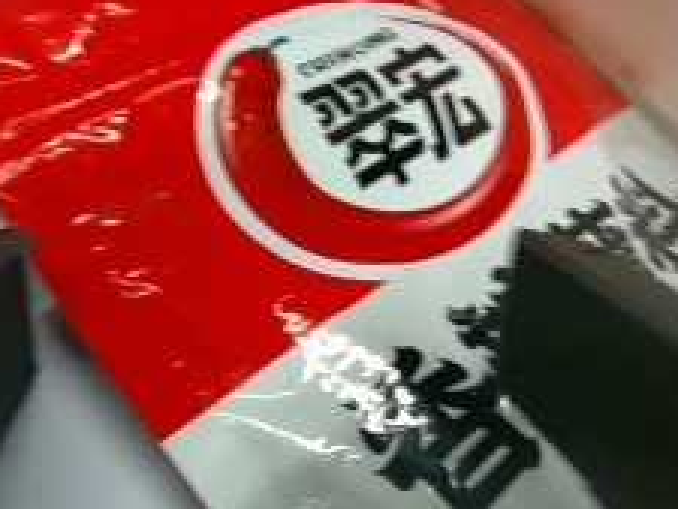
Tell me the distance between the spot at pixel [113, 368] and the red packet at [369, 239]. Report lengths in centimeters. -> 5.2
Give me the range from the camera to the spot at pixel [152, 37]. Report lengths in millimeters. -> 123
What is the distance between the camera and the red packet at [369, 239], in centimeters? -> 12.1
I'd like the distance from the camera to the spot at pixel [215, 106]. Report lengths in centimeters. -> 12.1
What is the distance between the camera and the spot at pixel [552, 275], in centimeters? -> 9.1
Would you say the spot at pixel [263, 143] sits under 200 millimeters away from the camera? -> Yes
